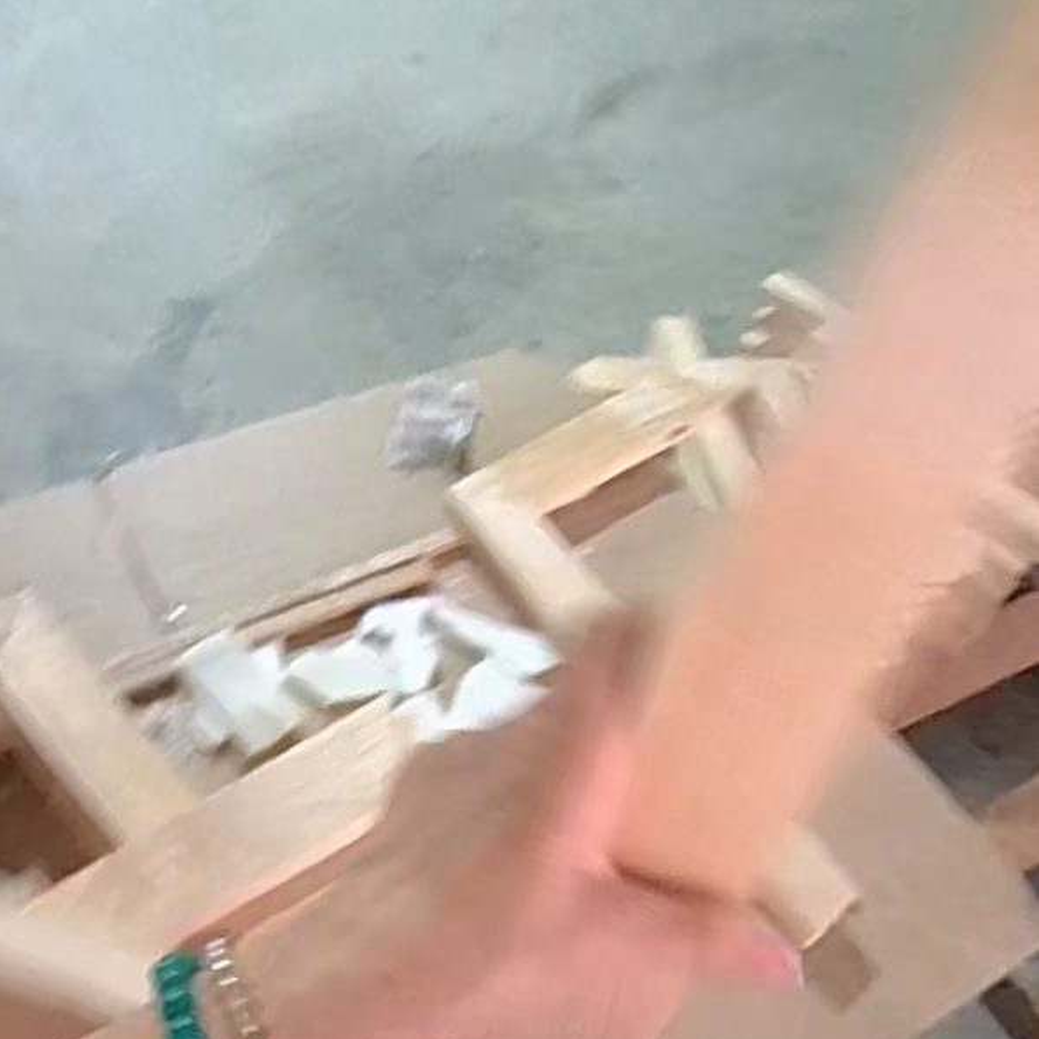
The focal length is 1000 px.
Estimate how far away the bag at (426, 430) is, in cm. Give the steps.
Edge pixels: (432, 375), (432, 469)
Physical size ~ 9.1 cm
Apparent size = 469 - 375 = 94 px
Depth = focal length * physical size / apparent size = 1000 * 9.1 / 94 = 96.8 cm
